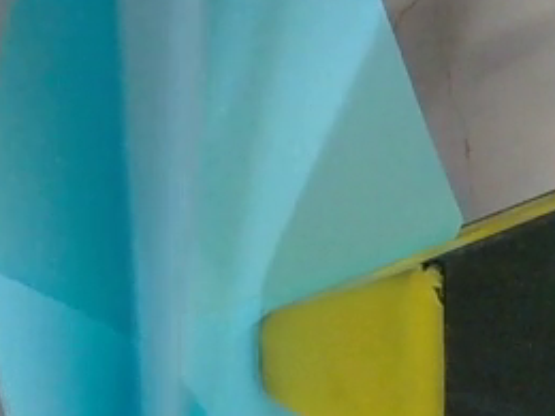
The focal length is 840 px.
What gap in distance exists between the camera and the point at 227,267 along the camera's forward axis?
0.142 metres

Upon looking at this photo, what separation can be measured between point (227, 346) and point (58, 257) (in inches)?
1.30

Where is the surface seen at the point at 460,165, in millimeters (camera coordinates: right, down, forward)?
(40, -9, 199)

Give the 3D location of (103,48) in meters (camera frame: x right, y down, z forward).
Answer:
(-0.028, -0.025, 0.133)

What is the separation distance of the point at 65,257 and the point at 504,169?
4.72 inches

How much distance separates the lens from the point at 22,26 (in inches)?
5.01

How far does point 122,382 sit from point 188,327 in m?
0.014

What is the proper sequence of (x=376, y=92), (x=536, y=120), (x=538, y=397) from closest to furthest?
(x=538, y=397)
(x=376, y=92)
(x=536, y=120)

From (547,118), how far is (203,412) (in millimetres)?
126

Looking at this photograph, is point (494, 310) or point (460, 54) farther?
point (460, 54)

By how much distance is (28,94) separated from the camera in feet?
0.416

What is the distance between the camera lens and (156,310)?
0.444ft

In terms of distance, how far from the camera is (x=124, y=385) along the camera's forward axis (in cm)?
13.1

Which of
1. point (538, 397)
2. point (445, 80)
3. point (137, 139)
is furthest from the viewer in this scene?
point (445, 80)

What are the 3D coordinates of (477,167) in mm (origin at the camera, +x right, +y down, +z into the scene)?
(45, -9, 203)

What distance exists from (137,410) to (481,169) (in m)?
0.107

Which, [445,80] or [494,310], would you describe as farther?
[445,80]

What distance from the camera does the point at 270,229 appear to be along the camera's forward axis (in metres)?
0.146

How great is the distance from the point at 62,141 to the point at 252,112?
0.035 metres

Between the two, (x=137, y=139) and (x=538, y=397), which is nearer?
(x=538, y=397)

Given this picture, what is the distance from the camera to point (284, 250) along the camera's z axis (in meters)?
0.147

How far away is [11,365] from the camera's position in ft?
0.402

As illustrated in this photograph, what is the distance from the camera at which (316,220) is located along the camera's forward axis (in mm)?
151
